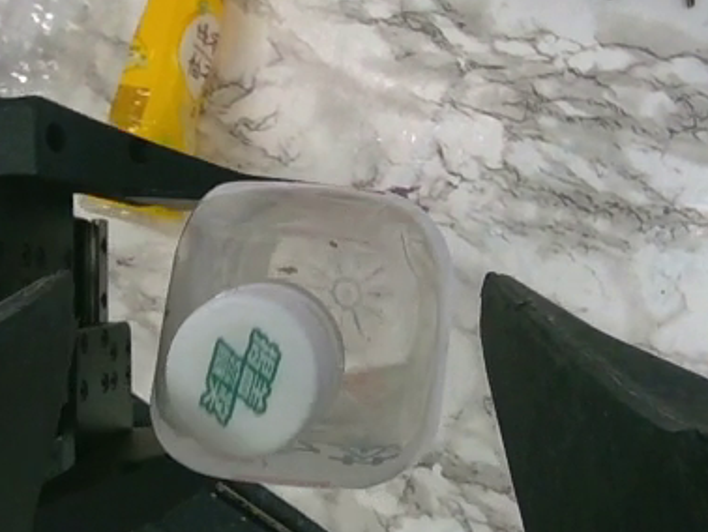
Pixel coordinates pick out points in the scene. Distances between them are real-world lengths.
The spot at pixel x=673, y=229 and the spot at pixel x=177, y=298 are 32 cm apart.
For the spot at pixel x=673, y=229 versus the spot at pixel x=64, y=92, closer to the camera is the spot at pixel x=673, y=229.
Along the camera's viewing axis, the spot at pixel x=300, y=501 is 48 cm out.
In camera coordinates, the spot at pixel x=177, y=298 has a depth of 19 cm.
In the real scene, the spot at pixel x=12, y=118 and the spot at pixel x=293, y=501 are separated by 36 cm, point to point.
